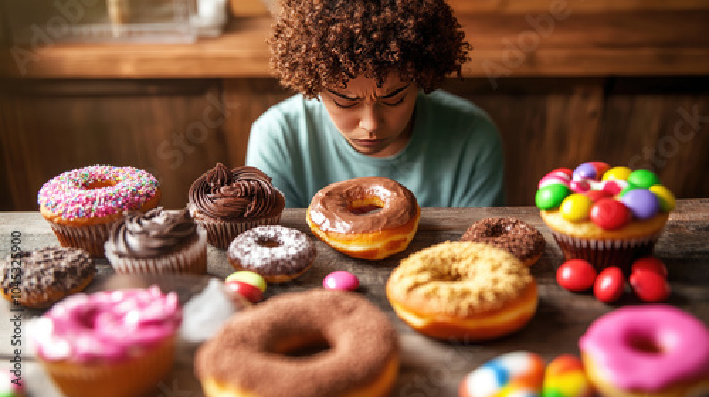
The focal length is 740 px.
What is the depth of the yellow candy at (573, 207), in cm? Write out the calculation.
Edges: (559, 207), (591, 207)
Actual span ≈ 2.1 cm
Apparent span = 591 − 559 = 32 px
Distance from the camera = focal length × actual span / apparent span = 740 × 2.1 / 32 = 48.6 cm
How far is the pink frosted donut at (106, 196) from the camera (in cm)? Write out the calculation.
Edges: (37, 201), (157, 180)
Actual span ≈ 8.9 cm
Apparent span = √((157 − 37)² + (201 − 180)²) = 122 px
Distance from the camera = focal length × actual span / apparent span = 740 × 8.9 / 122 = 54.0 cm
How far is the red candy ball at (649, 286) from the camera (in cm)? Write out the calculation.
Edges: (630, 284), (669, 284)
Actual span ≈ 2.5 cm
Apparent span = 669 − 630 = 39 px
Distance from the camera = focal length × actual span / apparent span = 740 × 2.5 / 39 = 47.4 cm
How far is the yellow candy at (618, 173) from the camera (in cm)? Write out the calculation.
Edges: (603, 173), (631, 172)
Actual span ≈ 1.8 cm
Apparent span = √((631 − 603)² + (173 − 172)²) = 28 px
Distance from the camera = focal length × actual span / apparent span = 740 × 1.8 / 28 = 47.6 cm
